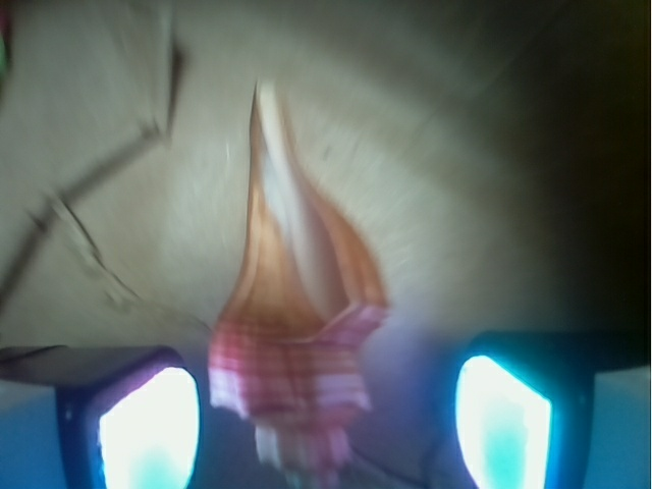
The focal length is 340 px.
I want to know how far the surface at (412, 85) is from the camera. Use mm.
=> The depth is 85 millimeters.
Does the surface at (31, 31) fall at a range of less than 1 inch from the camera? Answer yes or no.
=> no
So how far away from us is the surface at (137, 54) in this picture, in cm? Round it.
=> Roughly 8 centimeters.
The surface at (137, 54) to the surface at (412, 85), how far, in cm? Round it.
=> Around 7 centimeters, point to point.
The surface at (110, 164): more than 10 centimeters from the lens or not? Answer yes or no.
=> no
